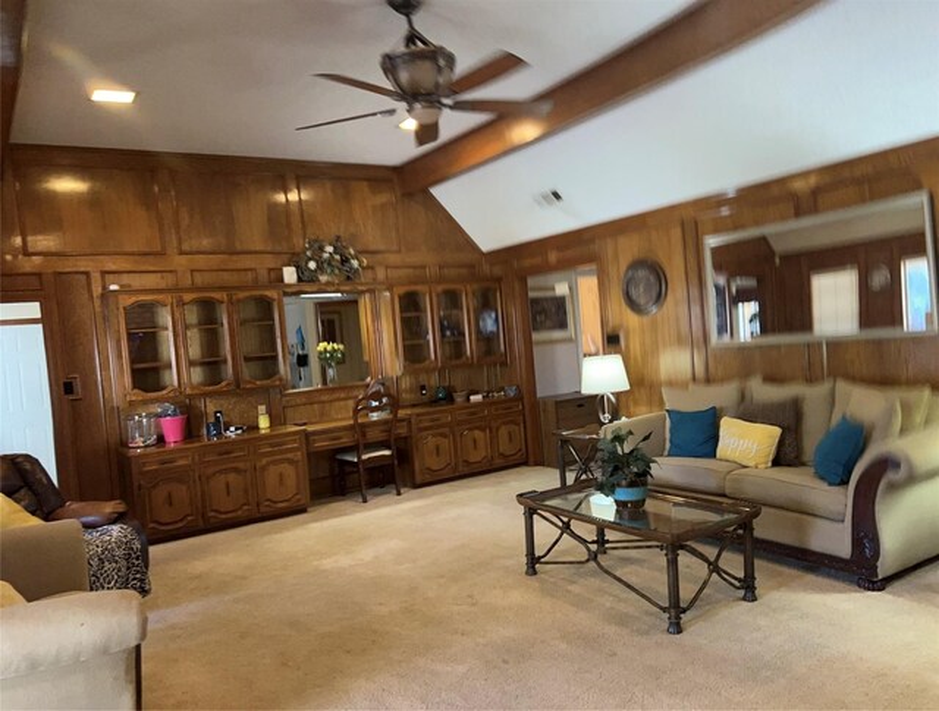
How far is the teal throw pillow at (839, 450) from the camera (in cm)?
369.9
